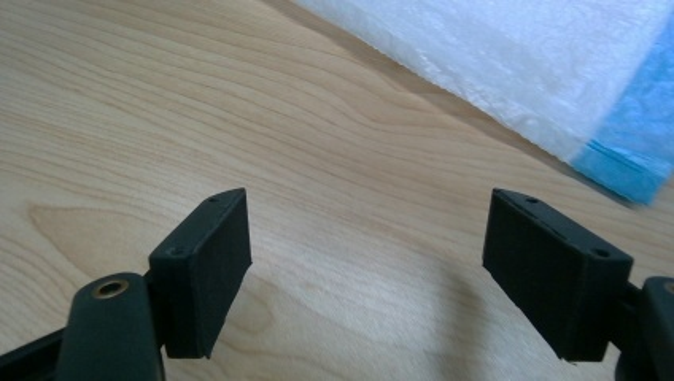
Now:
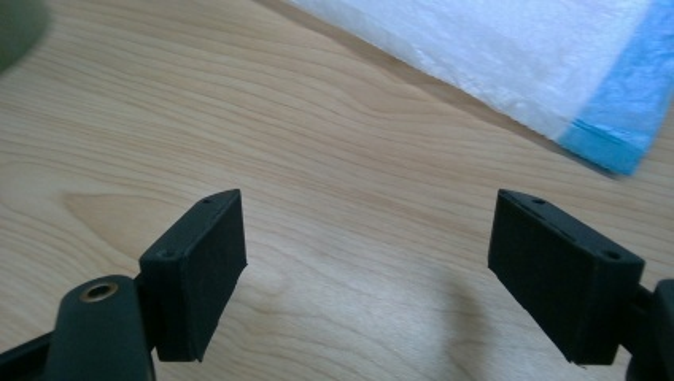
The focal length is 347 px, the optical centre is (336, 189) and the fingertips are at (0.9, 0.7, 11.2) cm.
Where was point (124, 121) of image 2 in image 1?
[102, 124]
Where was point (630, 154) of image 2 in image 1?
[649, 182]
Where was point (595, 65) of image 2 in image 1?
[612, 79]
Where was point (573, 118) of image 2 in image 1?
[588, 139]
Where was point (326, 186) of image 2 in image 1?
[317, 206]
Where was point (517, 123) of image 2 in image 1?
[527, 141]
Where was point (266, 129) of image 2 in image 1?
[255, 139]
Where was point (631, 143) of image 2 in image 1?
[651, 170]
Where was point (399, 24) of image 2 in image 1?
[403, 26]
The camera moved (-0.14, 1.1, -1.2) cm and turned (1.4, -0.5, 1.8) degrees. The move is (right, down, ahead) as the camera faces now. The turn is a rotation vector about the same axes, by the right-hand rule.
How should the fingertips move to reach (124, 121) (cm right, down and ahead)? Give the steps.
Match in image 1: (102, 124)
Lens distortion: small
Without the rotation = (102, 124) rotated by (-1.4, 0.5, -1.8) degrees = (106, 140)
Parallax in y = 140 − 121 = 19 px
Pixels from centre = 140 − 189 = -49 px
Depth = (focal length × move down − pixels from centre × move ahead) ÷ parallax = (347 × 1.1 − (-49) × (-1.2)) ÷ 19 = (381.7 − 58.8) ÷ 19 = 322.9 ÷ 19 = 17.0 cm
Right of the camera = (x − centre x) × depth ÷ focal length = (124 − 336) × 17.0 ÷ 347 = -10.4 cm
Down from the camera = (y − centre y) × depth ÷ focal length = (121 − 189) × 17.0 ÷ 347 = -3.3 cm
Offset = (right, down, depth) − fingertips = (-10.4, -3.3, 17.0) − (0.9, 0.7, 11.2) = (-11.3, -4.0, 5.8) cm
Between the fingers? no
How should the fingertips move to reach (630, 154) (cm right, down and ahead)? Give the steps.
Match in image 1: (649, 182)
Lens distortion: small
Without the rotation = (649, 182) rotated by (-1.4, 0.5, -1.8) degrees = (654, 181)
Parallax in y = 181 − 154 = 27 px
Pixels from centre = 181 − 189 = -8 px
Depth = (focal length × move down − pixels from centre × move ahead) ÷ parallax = (347 × 1.1 − (-8) × (-1.2)) ÷ 27 = (381.7 − 9.6) ÷ 27 = 372.1 ÷ 27 = 13.8 cm
Right of the camera = (x − centre x) × depth ÷ focal length = (630 − 336) × 13.8 ÷ 347 = 11.7 cm
Down from the camera = (y − centre y) × depth ÷ focal length = (154 − 189) × 13.8 ÷ 347 = -1.4 cm
Offset = (right, down, depth) − fingertips = (11.7, -1.4, 13.8) − (0.9, 0.7, 11.2) = (10.8, -2.1, 2.6) cm
Between the fingers? no
